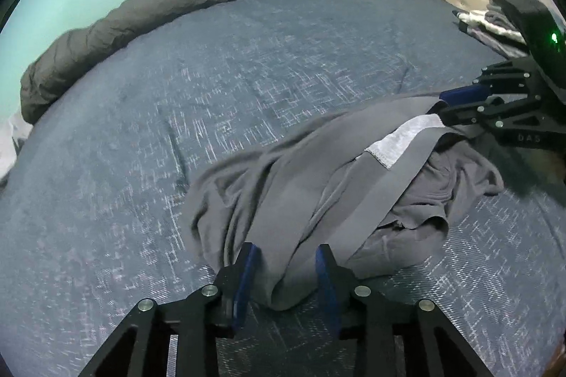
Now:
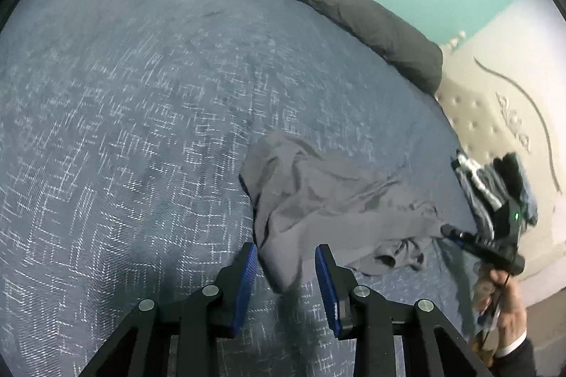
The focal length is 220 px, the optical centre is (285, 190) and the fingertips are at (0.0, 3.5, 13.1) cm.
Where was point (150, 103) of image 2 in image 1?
[104, 233]
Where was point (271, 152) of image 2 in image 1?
[200, 204]
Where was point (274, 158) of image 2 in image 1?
[204, 209]
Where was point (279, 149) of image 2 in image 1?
[206, 193]
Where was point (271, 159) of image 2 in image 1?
[199, 214]
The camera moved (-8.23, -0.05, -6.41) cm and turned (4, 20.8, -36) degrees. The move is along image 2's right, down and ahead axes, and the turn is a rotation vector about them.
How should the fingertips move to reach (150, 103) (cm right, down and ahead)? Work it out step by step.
In image 1: (104, 233)
Lens distortion: too large to triangulate
Estimated depth ≈ 13.9 cm
Right of the camera ≈ -10.7 cm
Down from the camera ≈ -6.9 cm
Offset = (right, down, depth) − fingertips = (-10.7, -6.9, 13.9) − (0.0, 3.5, 13.1) = (-10.7, -10.4, 0.8) cm
Would closing now pinch that exact spot? no
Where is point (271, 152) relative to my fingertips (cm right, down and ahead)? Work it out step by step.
In image 1: (200, 204)
Lens distortion: small
With the camera's turn undone = (200, 204) rotated by (-4, -20.8, 36) degrees = (100, 130)
Shift in x = 100 − 271 = -171 px
Pixels from centre = 100 − 285 = -185 px
Depth = (focal length × move right − pixels from centre × move ahead) / shift = (220 × (-8.23) − (-185) × (-6.41)) / (-171) = (-1810.6 − 1185.85) / (-171) = -2996.45 / (-171) = 17.5 cm
Right of the camera = (x − centre x) × depth / focal length = (271 − 285) × 17.5 / 220 = -1.1 cm
Down from the camera = (y − centre y) × depth / focal length = (152 − 190) × 17.5 / 220 = -3.0 cm
Offset = (right, down, depth) − fingertips = (-1.1, -3.0, 17.5) − (0.0, 3.5, 13.1) = (-1.1, -6.5, 4.4) cm
Would closing now pinch that exact spot? no
